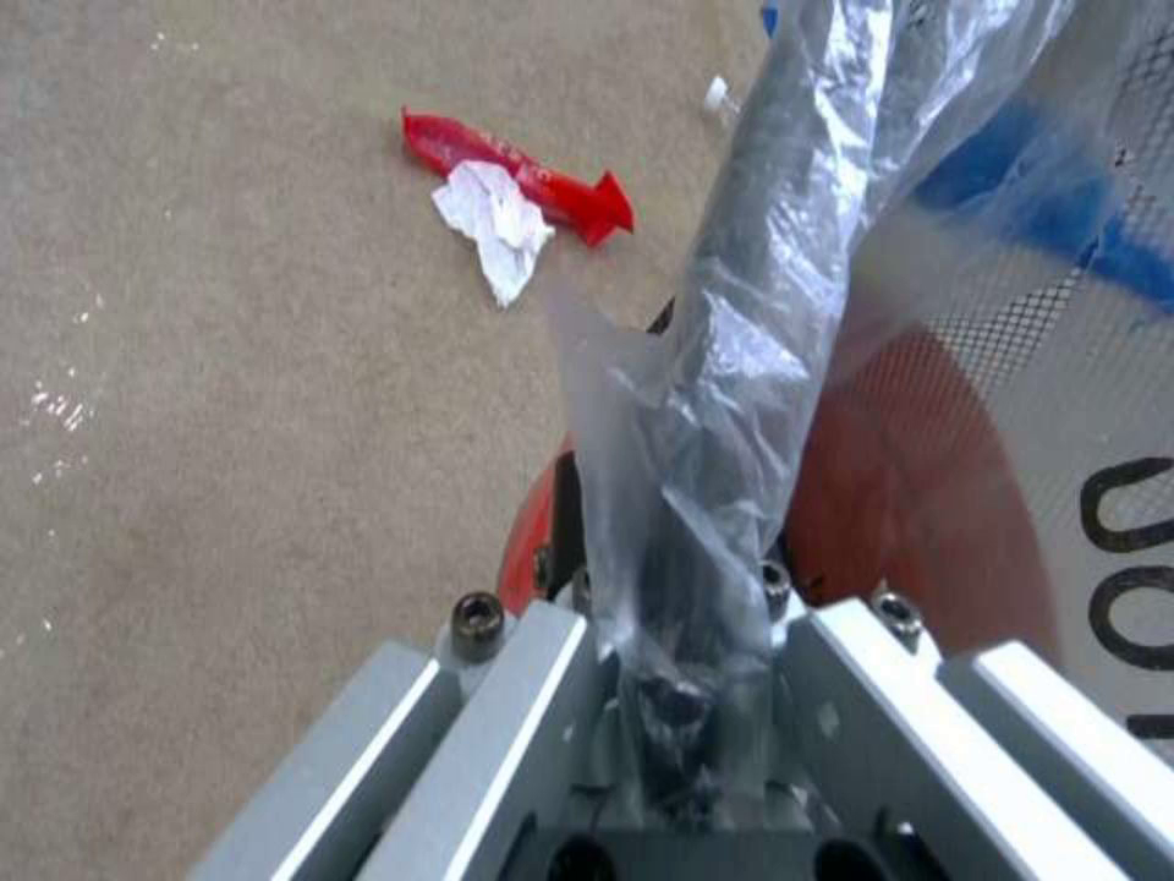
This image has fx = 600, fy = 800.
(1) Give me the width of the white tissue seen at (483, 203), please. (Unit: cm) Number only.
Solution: 6.4
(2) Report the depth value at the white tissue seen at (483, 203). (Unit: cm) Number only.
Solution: 55.9
